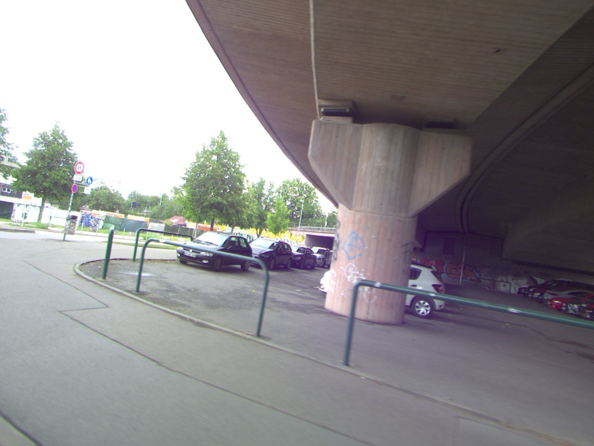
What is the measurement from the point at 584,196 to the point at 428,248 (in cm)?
2574

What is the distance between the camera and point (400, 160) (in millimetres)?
8636

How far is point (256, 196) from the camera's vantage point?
2747 inches

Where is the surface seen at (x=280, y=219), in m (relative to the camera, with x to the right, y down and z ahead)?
(-1.94, -0.36, 42.82)

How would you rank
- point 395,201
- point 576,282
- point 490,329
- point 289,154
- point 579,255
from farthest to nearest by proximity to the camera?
point 576,282 → point 579,255 → point 289,154 → point 490,329 → point 395,201

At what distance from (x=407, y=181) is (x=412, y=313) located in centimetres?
527

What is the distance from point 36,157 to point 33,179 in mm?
2188

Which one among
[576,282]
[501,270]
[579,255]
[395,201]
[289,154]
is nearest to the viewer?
[395,201]

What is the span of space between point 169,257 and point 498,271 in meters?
36.2

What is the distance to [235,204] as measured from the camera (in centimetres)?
2842

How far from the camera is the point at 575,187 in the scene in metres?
17.7

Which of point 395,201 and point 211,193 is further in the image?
point 211,193

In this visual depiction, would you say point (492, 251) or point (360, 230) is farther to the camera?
point (492, 251)

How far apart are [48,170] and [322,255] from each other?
93.4 ft

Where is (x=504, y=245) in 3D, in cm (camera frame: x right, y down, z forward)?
(2109, 224, 3771)

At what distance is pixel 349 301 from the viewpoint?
28.2 ft

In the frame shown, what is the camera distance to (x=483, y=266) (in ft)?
131

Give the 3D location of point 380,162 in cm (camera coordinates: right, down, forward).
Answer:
(196, -137, 866)

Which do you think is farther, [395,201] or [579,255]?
[579,255]

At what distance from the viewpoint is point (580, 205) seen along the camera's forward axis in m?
16.9

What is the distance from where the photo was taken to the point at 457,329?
997 cm

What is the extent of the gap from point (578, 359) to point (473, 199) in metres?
19.2

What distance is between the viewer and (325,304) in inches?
409
